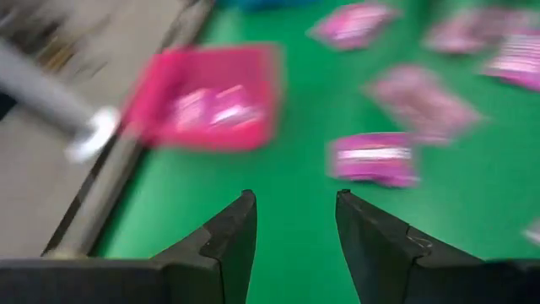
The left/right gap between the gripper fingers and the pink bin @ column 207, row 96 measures 11 centimetres left.
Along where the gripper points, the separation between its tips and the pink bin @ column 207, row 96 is 32 centimetres.
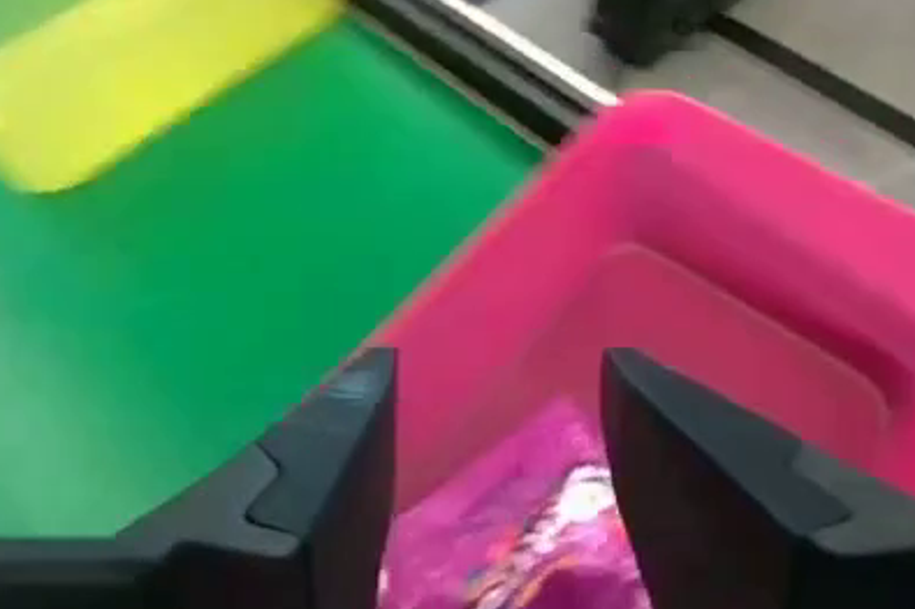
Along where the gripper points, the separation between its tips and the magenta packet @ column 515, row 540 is 7 centimetres.
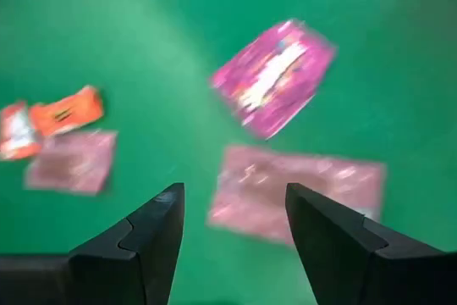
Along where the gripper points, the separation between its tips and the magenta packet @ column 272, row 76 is 12 centimetres.
